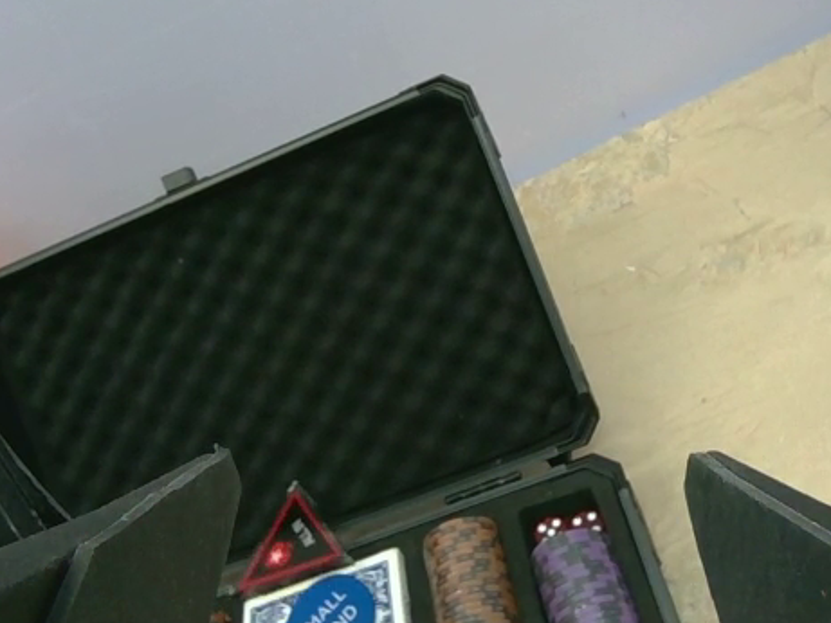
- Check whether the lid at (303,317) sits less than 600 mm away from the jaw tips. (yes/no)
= Yes
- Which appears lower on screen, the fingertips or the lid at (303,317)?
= The fingertips
